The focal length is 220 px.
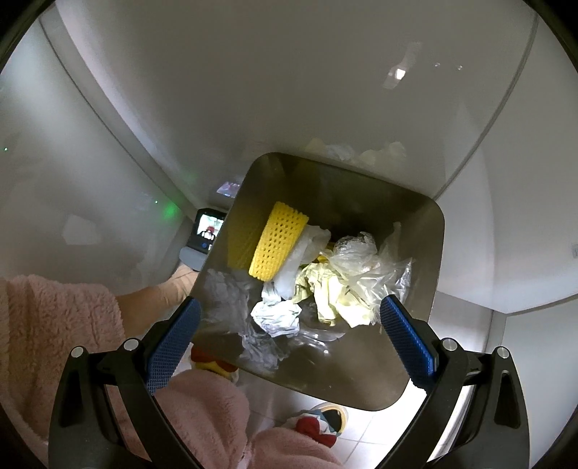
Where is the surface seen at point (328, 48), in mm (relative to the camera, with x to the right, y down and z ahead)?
(25, -115, 98)

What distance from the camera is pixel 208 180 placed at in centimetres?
35.0

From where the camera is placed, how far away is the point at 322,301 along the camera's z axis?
230 mm

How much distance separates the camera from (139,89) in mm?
171

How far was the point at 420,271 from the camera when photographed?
0.18 meters

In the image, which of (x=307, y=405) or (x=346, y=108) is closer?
(x=346, y=108)

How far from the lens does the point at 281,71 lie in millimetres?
125

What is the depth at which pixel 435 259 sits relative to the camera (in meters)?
0.16

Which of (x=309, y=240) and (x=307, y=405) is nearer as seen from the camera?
(x=309, y=240)

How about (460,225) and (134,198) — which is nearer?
(460,225)

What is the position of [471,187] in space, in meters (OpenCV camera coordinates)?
(0.160, -0.043, 0.142)

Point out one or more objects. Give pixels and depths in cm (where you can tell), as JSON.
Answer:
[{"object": "steel trash bin", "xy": [423, 231], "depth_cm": 18.7}, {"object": "yellow foam net", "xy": [278, 242]}]

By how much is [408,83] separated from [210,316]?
258 millimetres

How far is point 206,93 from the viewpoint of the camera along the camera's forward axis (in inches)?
6.52

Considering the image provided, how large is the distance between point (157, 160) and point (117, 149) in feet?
0.29

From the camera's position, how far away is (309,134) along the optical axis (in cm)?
17.9

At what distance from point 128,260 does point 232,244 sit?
320 millimetres

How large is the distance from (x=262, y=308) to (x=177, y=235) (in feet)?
1.14
